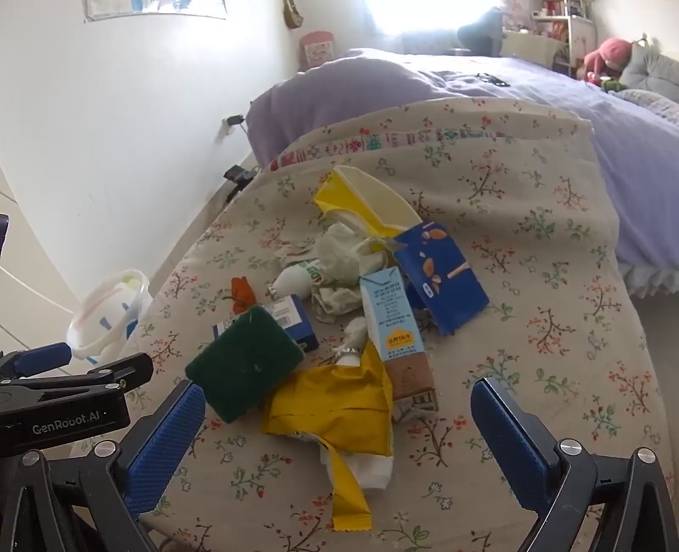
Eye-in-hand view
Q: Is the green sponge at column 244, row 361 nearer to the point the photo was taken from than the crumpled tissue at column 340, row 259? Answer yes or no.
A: Yes.
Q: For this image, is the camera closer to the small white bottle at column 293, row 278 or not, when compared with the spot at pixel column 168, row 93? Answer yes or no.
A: Yes.
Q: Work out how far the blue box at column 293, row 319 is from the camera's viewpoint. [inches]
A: 10.1 inches.
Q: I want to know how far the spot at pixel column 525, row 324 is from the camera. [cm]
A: 23.6 centimeters.
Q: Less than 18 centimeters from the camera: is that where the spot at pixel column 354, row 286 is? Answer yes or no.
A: No.
